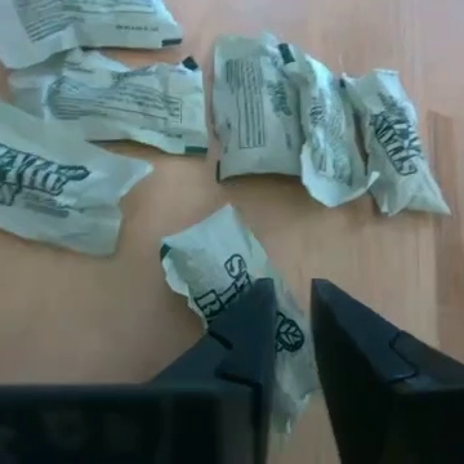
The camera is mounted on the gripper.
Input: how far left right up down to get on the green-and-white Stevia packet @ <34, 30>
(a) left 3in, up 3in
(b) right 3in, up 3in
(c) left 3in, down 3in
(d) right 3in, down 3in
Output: (a) left 3in, up 3in
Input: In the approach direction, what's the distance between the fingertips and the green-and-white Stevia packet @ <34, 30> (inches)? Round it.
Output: 1in
